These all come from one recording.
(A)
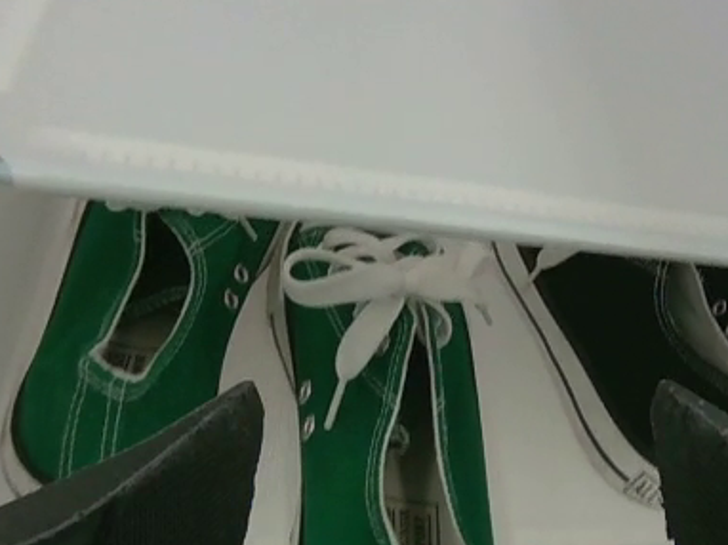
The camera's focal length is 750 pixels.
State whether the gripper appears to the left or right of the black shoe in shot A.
left

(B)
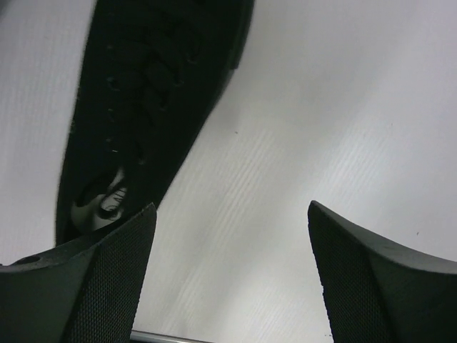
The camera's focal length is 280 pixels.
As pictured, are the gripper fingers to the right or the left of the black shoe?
right

